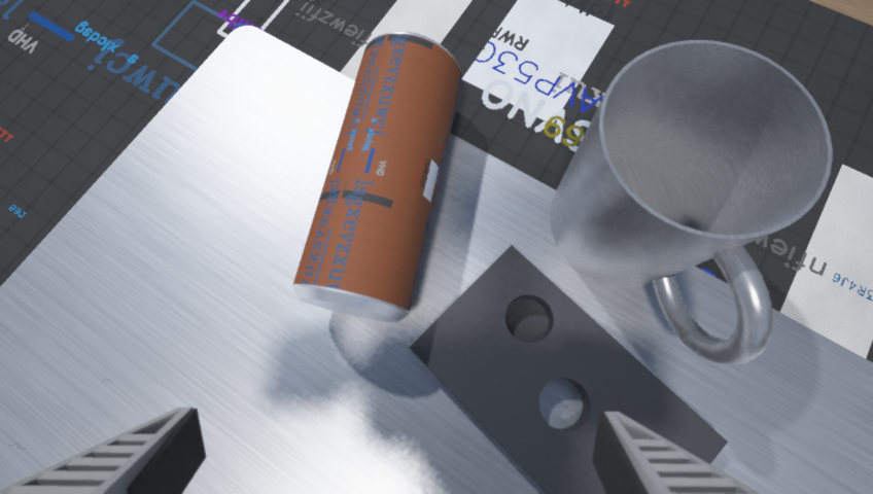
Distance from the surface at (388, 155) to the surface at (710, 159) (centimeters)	14.8
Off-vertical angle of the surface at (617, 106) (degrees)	1
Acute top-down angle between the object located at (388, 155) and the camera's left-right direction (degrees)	78
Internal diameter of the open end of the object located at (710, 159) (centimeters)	7.3
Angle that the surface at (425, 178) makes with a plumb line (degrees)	32
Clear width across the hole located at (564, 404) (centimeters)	2.3
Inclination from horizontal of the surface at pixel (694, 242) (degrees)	89
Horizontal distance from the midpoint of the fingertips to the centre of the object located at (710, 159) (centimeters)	14.0
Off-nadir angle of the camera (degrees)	16
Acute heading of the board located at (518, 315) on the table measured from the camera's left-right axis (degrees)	45
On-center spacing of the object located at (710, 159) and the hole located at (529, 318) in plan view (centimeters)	7.5
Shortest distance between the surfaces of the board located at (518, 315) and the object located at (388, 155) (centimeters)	1.1
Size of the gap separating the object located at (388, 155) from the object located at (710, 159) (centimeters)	5.8
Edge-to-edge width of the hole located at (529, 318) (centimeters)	2.3
